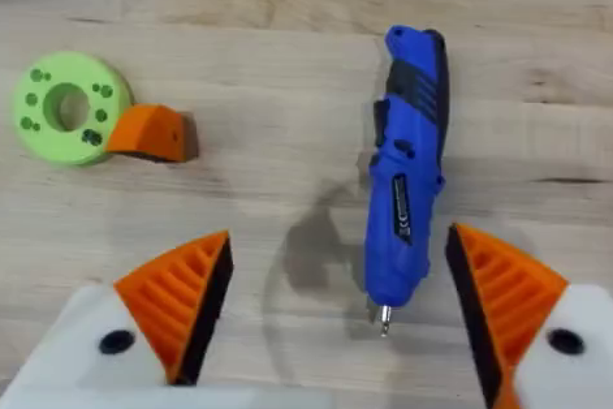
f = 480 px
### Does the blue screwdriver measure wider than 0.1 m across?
nope

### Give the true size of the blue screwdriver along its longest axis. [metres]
approximately 0.200 m

